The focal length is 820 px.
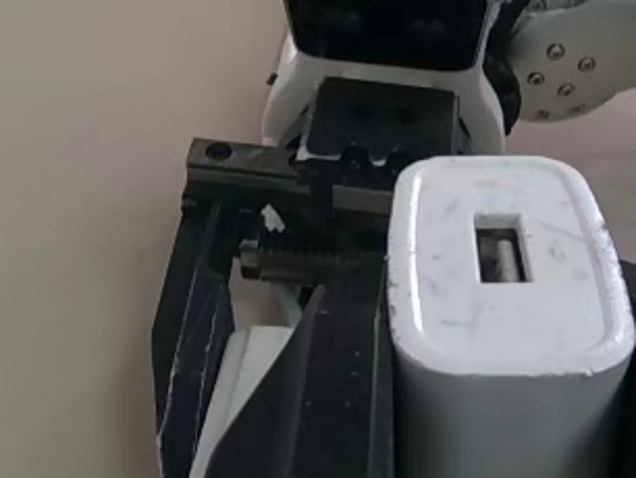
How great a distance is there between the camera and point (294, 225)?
0.217 metres

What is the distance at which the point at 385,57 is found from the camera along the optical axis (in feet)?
0.638

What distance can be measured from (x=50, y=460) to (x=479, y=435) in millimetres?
162

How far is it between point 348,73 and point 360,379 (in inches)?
5.60

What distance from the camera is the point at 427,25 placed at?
17.4 centimetres

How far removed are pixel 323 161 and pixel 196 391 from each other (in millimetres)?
59

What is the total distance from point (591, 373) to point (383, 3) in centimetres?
11.6

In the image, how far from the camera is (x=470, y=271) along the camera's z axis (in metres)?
0.079

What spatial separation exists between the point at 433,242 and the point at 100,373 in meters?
0.170

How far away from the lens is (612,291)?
0.246 ft

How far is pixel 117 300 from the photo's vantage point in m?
0.256

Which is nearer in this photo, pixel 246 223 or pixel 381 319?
pixel 381 319

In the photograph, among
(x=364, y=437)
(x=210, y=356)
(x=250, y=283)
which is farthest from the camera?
(x=250, y=283)

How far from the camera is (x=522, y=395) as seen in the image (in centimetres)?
7.0

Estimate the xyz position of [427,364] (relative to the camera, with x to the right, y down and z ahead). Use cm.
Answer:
(0.9, 1.1, 7.1)

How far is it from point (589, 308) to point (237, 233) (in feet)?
0.488

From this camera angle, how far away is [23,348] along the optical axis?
240 millimetres

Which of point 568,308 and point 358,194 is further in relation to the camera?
point 358,194

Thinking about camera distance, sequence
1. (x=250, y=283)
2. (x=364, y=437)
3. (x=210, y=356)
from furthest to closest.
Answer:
(x=250, y=283), (x=210, y=356), (x=364, y=437)

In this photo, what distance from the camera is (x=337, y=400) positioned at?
69mm

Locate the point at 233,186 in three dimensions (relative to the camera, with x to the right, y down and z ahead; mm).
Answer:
(-21, -13, 208)

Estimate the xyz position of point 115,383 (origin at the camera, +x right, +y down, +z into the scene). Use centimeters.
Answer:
(-5.4, 3.9, 22.9)

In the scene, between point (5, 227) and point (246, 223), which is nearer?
point (246, 223)
